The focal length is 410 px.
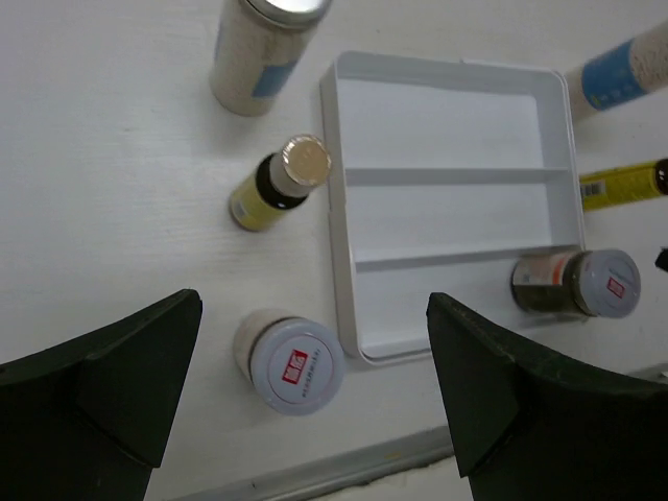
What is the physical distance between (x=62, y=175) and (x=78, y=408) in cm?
28.4

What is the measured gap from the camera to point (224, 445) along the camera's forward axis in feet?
1.097

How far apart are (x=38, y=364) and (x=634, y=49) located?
52.5 cm

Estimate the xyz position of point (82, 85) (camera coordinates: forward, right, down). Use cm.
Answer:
(31.1, -18.7, -13.0)

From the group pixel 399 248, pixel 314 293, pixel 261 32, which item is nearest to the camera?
pixel 261 32

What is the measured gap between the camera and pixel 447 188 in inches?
16.47

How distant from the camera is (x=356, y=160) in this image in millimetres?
384

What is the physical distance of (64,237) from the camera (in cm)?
30.2

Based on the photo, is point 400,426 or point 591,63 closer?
point 400,426

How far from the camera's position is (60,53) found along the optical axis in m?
0.307

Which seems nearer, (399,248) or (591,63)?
(399,248)

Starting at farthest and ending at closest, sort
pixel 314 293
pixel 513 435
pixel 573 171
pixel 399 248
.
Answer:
pixel 573 171 → pixel 399 248 → pixel 314 293 → pixel 513 435

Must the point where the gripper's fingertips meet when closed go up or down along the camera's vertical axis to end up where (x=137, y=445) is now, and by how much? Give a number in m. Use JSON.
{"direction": "down", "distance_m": 0.032}

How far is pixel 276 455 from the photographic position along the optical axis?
34.8 centimetres

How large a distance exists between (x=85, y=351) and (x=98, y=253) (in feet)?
0.830

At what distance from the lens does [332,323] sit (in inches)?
14.64

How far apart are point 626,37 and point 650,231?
0.844 ft

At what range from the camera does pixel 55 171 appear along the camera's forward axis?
0.991 ft

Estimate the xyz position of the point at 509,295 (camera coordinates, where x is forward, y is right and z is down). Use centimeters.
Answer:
(43.6, 19.7, 4.4)

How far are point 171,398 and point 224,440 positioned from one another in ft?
0.783

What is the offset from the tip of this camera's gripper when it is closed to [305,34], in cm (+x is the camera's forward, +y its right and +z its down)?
(8.9, -0.7, -14.6)

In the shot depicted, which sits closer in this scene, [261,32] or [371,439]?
[261,32]

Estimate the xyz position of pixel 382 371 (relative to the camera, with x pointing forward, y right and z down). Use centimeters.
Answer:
(38.7, 5.3, 11.0)

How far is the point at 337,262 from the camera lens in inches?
14.29

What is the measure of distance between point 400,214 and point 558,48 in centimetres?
31.1

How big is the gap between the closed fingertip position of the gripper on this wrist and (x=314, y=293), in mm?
219

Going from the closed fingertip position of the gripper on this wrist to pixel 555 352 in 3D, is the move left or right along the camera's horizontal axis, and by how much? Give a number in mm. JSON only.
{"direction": "right", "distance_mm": 56}
